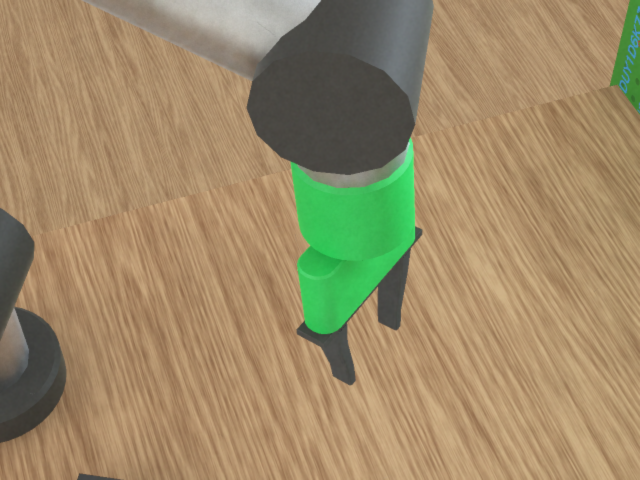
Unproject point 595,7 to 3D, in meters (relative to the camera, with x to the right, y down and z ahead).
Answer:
(0.557, -0.470, 2.426)

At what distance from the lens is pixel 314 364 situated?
998 millimetres

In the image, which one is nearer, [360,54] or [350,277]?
[360,54]

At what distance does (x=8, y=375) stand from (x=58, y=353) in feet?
0.156

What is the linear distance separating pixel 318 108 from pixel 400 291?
24.8 cm

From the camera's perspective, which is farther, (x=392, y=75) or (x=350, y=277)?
(x=350, y=277)

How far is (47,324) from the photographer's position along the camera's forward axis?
988 mm

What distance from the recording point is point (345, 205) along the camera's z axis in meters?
0.699

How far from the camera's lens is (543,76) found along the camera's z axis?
2297mm

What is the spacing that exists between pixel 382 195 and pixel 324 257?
0.218ft

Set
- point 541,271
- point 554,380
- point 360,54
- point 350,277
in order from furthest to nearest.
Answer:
point 541,271
point 554,380
point 350,277
point 360,54

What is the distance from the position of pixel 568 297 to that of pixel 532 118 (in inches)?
8.70

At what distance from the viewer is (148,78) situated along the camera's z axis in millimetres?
2307

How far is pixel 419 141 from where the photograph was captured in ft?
3.815

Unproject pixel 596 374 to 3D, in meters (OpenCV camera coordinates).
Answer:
(0.228, 0.111, 0.988)

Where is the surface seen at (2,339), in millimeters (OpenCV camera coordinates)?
(-240, 75, 906)

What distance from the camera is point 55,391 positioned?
0.961 metres

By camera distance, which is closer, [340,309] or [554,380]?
[340,309]

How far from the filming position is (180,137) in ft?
7.229

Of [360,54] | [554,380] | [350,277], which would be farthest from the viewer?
[554,380]

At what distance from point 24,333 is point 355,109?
1.516ft

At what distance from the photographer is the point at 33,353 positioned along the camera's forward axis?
966 mm

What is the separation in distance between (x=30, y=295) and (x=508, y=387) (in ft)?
1.374
